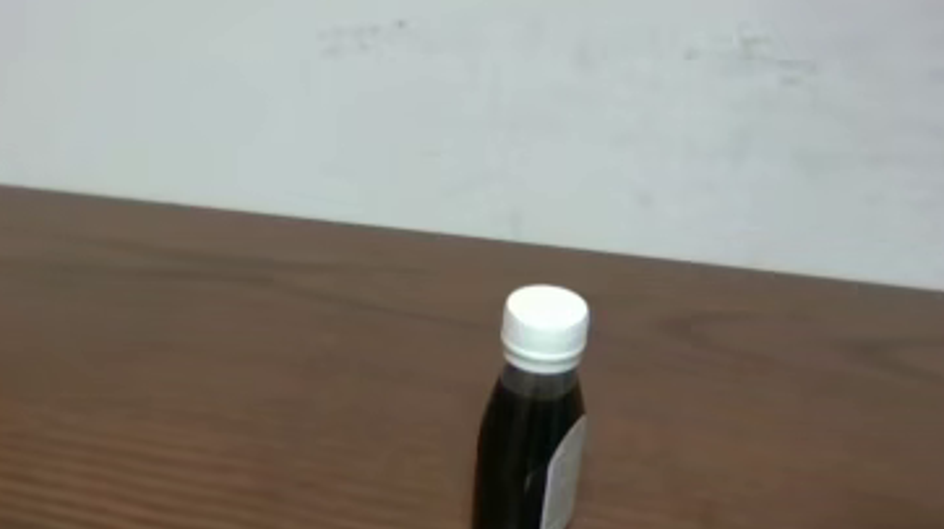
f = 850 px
Q1. Does the white cap at (548, 319) measure less than 5 centimetres from side to side? Reply YES or NO.
A1. YES

Q2. From this vantage point, how far off is the bottle at (530, 441)? Reply in plain English.
A2. From the lens, the bottle at (530, 441) is about 31.1 centimetres away.

Q3. I want to know how far the bottle at (530, 441) is from the white cap at (548, 319). Reply in plain English.
A3. The white cap at (548, 319) lies at a distance from the bottle at (530, 441) of about 4.8 centimetres.

